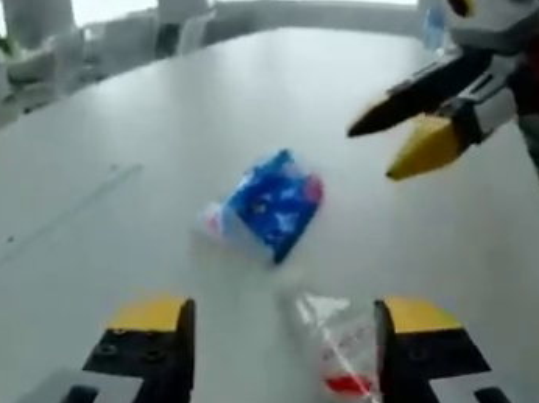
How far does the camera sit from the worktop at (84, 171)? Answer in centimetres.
45.0 cm.
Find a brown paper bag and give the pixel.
Brown paper bag not found.
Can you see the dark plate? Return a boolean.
False
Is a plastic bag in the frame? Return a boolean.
True
